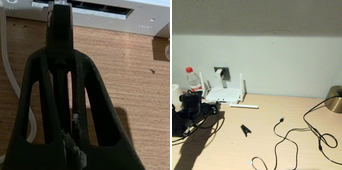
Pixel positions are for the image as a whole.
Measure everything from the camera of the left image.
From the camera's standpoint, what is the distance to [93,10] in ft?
0.53

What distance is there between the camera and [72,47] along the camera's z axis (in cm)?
12.1

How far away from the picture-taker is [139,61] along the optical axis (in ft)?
0.59

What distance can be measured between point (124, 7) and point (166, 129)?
73 millimetres

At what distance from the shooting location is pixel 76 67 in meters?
0.12

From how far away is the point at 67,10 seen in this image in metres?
0.13

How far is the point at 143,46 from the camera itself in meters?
0.18

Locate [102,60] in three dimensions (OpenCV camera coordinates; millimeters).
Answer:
(9, -15, 172)

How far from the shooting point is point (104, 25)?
0.17 m

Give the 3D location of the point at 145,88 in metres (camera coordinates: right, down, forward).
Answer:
(0.035, 0.002, 0.175)

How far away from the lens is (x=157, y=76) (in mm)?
180

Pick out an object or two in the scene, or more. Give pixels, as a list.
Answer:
- ethernet cable [59, 25]
